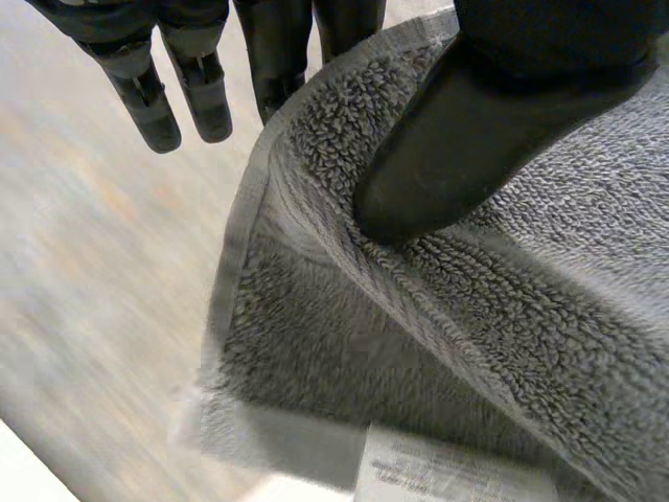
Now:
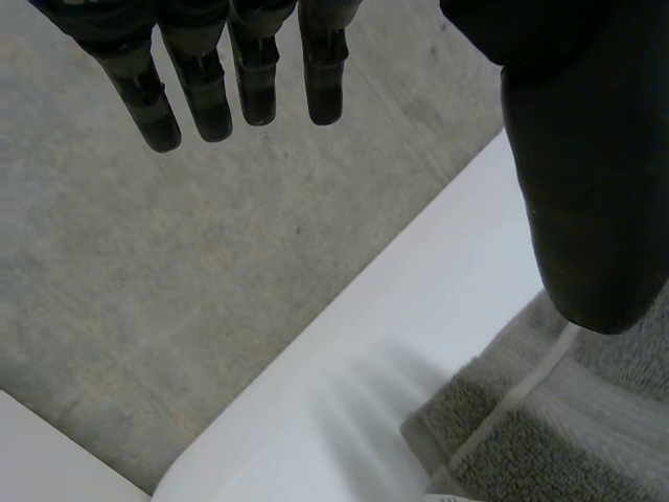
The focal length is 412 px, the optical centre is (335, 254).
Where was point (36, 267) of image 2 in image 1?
[99, 369]
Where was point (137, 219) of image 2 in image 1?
[186, 334]
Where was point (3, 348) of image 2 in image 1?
[62, 436]
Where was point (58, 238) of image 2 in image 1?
[120, 347]
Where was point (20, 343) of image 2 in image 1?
[76, 433]
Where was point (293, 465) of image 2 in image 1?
out of view
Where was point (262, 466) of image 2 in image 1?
out of view
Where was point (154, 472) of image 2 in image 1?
out of view
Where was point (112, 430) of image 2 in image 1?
out of view
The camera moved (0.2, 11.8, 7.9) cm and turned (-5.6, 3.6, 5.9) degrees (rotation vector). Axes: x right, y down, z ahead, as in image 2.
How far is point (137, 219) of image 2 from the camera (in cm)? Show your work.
Same point in image 1: (186, 334)
Lens distortion: small
Without the rotation = (186, 334) rotated by (5.6, -3.6, -5.9) degrees = (166, 311)
Disparity in y = 311 - 219 = 92 px
Pixels from centre = 311 - 254 = 57 px
Depth = (focal length · move down - pixels from centre · move ahead) / disparity = (412 · 11.8 - 57 · 7.9) / 92 = (4861.6 - 450.3) / 92 = 4411.3 / 92 = 47.9 cm
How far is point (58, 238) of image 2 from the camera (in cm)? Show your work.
Same point in image 1: (120, 347)
Lens distortion: small
Without the rotation = (120, 347) rotated by (5.6, -3.6, -5.9) degrees = (100, 331)
Disparity in y = 331 - 238 = 93 px
Pixels from centre = 331 - 254 = 77 px
Depth = (focal length · move down - pixels from centre · move ahead) / disparity = (412 · 11.8 - 77 · 7.9) / 93 = (4861.6 - 608.3) / 93 = 4253.3 / 93 = 45.7 cm
